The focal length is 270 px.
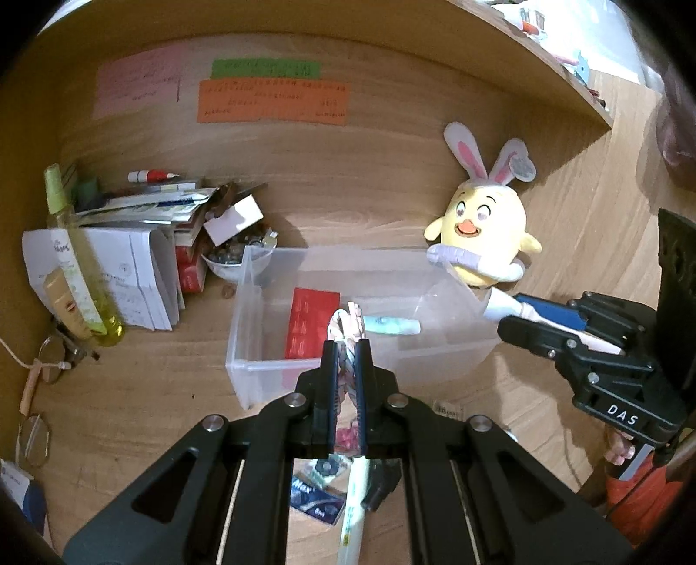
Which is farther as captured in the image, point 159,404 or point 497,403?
point 497,403

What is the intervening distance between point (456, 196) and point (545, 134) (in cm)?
21.4

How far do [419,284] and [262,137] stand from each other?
12.06 inches

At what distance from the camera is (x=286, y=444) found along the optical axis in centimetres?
6.2

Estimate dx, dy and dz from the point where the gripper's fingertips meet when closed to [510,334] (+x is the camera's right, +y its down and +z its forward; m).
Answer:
(0.100, -0.002, 0.009)

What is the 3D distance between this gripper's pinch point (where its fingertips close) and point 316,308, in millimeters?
175

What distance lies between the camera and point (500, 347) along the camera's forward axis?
32.8 centimetres

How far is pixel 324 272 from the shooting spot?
33.2 cm

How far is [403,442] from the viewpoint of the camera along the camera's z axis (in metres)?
0.07

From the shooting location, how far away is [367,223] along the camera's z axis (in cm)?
45.1

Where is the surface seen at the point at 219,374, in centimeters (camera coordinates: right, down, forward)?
(-13.2, 9.6, 24.0)

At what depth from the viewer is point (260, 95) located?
27.7 centimetres

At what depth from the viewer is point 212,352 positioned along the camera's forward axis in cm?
26.1

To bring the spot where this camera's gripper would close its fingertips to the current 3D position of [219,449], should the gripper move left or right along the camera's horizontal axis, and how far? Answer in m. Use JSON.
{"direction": "left", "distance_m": 0.035}

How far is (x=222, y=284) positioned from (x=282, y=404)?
0.31m

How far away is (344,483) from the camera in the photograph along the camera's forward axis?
0.579ft

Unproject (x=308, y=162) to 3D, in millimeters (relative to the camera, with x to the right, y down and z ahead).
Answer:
(-57, -172, 358)

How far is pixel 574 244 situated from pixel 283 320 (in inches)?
17.59

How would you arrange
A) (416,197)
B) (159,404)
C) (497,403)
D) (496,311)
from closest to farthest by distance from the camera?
(496,311) → (159,404) → (497,403) → (416,197)

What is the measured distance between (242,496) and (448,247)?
40.3cm

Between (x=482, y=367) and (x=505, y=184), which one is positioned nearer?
(x=482, y=367)

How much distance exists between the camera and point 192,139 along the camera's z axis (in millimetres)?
281

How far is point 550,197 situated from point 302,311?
430 mm

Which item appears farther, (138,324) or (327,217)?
(327,217)

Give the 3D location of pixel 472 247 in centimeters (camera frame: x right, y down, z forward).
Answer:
(18.9, -5.1, 37.4)

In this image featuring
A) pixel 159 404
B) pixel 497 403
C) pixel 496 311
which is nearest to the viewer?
pixel 496 311

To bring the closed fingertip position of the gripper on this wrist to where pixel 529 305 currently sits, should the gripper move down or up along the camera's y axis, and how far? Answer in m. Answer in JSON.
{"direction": "up", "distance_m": 0.019}
